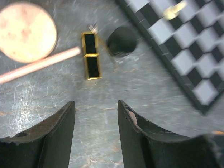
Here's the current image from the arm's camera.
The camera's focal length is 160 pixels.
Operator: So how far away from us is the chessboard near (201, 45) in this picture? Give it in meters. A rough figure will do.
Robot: About 0.29 m.
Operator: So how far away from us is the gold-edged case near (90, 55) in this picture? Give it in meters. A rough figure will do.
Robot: About 0.24 m.
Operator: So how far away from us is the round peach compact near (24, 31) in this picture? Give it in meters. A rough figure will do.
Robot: About 0.23 m.
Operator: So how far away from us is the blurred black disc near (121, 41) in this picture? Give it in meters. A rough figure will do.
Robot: About 0.24 m.
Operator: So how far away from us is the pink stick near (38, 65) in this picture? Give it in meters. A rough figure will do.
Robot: About 0.23 m.
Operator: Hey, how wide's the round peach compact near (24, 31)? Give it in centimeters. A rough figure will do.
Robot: Somewhere near 9 cm.
